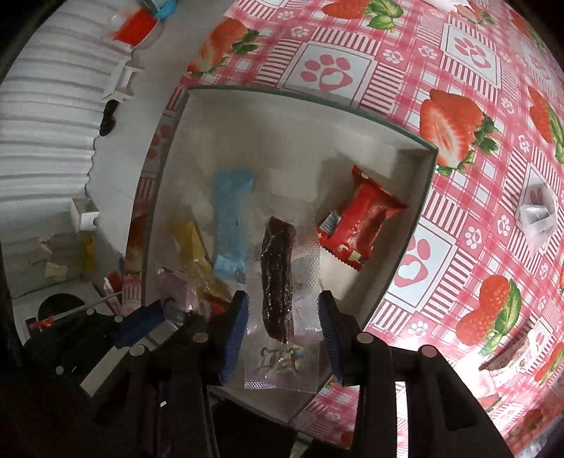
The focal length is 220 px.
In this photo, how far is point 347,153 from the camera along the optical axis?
0.15m

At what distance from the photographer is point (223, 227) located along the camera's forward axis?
16.9 centimetres

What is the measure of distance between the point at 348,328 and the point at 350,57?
0.676ft

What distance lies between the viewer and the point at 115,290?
0.89 m

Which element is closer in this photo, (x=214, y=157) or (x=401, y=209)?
(x=401, y=209)

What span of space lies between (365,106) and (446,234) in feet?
0.39

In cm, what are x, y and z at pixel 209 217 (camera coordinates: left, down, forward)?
(6.5, -1.9, 18.5)

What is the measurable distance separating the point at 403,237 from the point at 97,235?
1.74 metres

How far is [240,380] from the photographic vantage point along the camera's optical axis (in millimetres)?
203

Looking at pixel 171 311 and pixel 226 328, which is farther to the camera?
pixel 171 311

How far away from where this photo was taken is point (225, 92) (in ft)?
0.46

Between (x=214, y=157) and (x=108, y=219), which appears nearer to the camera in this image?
(x=214, y=157)

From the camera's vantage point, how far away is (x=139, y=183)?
0.18 m

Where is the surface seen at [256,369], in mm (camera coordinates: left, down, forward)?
(17, 87, 125)

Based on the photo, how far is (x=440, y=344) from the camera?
0.14 meters

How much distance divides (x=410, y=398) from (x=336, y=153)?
0.509 ft

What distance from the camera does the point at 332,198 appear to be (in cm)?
15.4

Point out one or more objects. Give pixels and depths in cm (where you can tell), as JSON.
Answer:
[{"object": "tray", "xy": [416, 211], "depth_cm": 11.5}, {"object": "red packet", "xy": [356, 222], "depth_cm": 13.5}, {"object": "clear wrapper", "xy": [278, 278]}, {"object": "chocolate bar", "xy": [507, 356]}]
